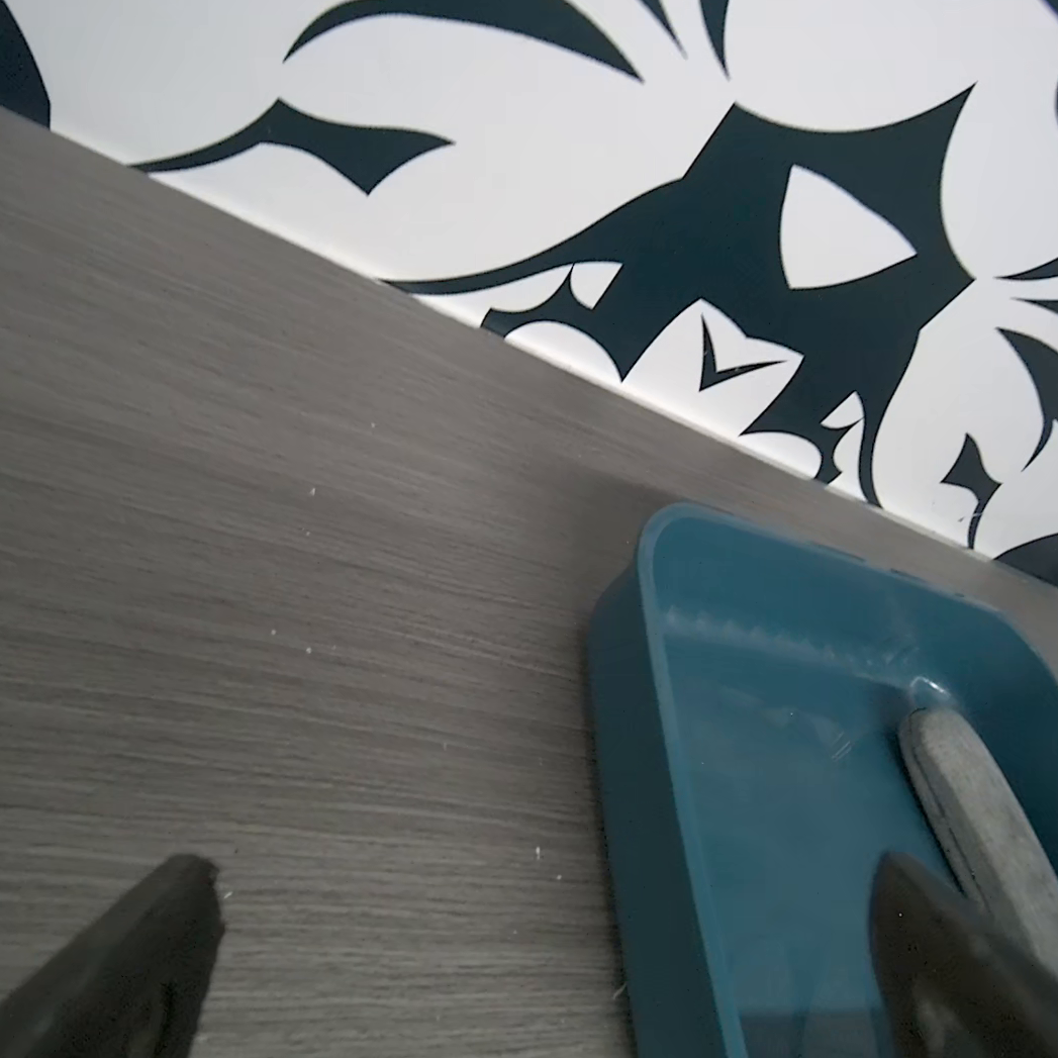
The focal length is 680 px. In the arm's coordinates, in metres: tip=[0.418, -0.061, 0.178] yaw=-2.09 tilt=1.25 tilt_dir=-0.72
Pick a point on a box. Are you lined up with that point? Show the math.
Box: at (747, 731)
Going straight down, the gripper lands at: (244, 1038)
Offset right in the image ≈ 0.229 m
Offset up in the image ≈ 0.138 m
Image right, in the arm's axes = (cos(yaw), sin(yaw)) = (cos(-2.09), sin(-2.09)) = (-0.496, -0.868)
Image up, in the arm's axes = (-sin(yaw), cos(yaw)) = (0.868, -0.496)
Move = offset right * image right + offset up * image up = 0.229 * (-0.496, -0.868) + 0.138 * (0.868, -0.496) = (0.006, -0.267) m
Target = tip + move = (0.418, -0.061) + (0.006, -0.267) = (0.424, -0.328) m
Distance to move = sqrt(0.006^2 + (-0.267)^2) = 0.267 m
Lined up (within 0.02 m)? 0.267 >= 0.02, so no
